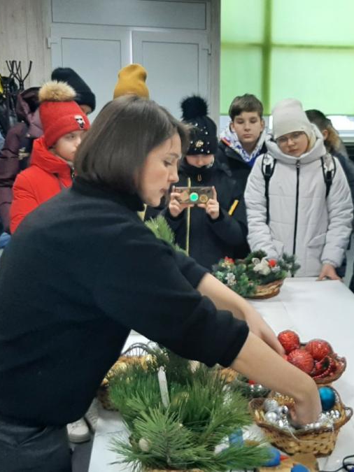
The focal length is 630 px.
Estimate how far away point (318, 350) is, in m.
1.660
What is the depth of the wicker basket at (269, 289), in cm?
236.9
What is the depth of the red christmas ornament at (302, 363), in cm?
157.9
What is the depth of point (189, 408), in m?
1.151
